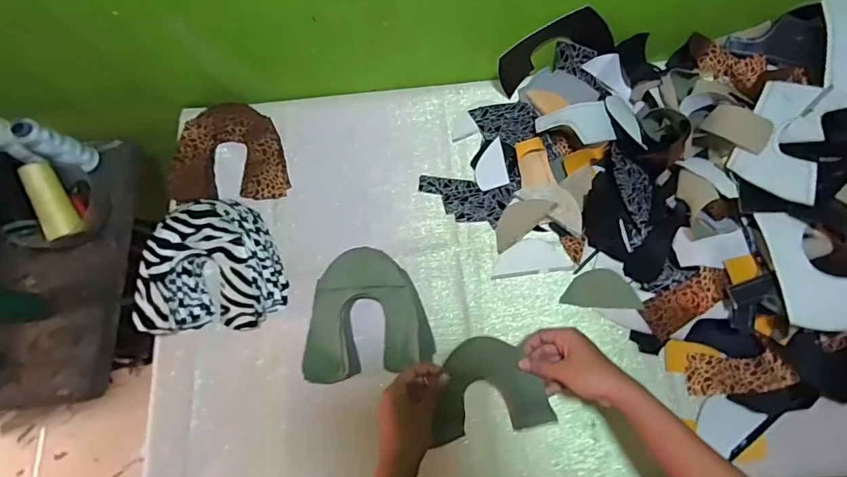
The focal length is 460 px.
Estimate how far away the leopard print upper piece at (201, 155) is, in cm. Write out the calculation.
Edge pixels: (167, 181), (290, 181)
Actual span ≈ 18.9 cm
Span in pixels = 290 − 167 = 123 px
Distance = focal length × actual span / span in pixels = 460 × 18.9 / 123 = 70.7 cm
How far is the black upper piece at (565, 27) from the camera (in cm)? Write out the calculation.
Edge pixels: (497, 75), (608, 25)
Actual span ≈ 18.0 cm
Span in pixels = √((608 − 497)² + (75 − 25)²) = 122 px
Distance = focal length × actual span / span in pixels = 460 × 18.0 / 122 = 67.9 cm
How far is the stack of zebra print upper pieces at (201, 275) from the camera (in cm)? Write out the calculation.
Edge pixels: (134, 283), (289, 283)
Actual span ≈ 21.2 cm
Span in pixels = 289 − 134 = 155 px
Distance = focal length × actual span / span in pixels = 460 × 21.2 / 155 = 62.9 cm
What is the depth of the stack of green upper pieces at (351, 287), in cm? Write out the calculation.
Edge pixels: (353, 248), (353, 377)
Actual span ≈ 17.4 cm
Span in pixels = 377 − 248 = 129 px
Distance = focal length × actual span / span in pixels = 460 × 17.4 / 129 = 62.0 cm
